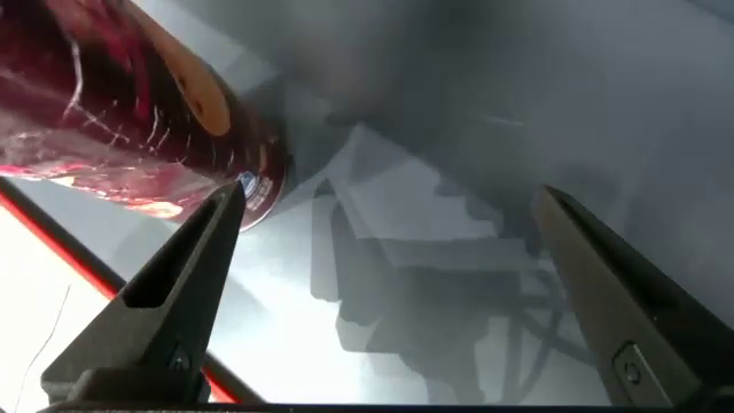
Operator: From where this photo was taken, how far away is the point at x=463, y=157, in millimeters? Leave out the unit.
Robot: 210
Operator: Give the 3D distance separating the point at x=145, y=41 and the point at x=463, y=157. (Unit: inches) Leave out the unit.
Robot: 6.3
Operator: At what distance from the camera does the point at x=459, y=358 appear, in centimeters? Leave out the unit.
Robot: 18.5
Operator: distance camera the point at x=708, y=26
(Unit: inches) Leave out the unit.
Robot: 8.5
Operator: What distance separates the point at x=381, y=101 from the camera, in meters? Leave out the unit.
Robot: 0.222
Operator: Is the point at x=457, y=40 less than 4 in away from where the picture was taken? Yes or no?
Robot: No
